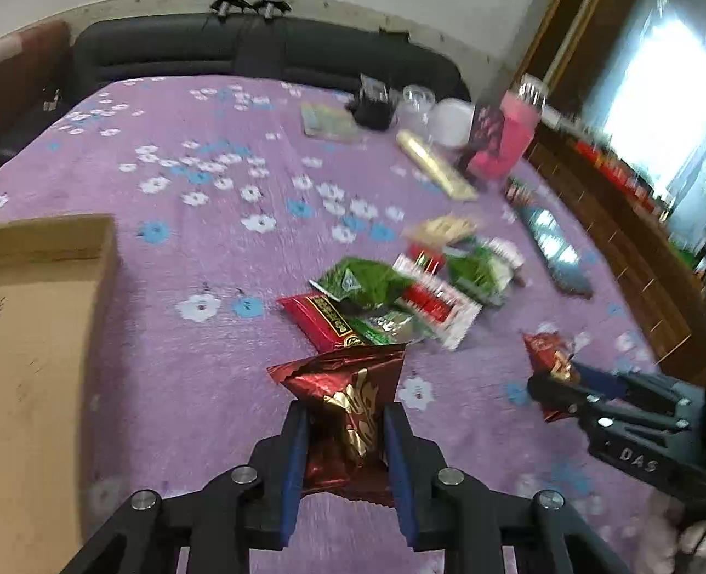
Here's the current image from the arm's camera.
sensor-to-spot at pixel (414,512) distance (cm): 6.2
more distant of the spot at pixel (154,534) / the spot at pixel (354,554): spot at pixel (354,554)
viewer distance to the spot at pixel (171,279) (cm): 20.3
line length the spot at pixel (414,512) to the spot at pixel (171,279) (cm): 20.4
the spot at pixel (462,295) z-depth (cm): 25.5
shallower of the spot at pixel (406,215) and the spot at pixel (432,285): spot at pixel (432,285)
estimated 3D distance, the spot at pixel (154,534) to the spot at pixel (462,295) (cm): 24.9
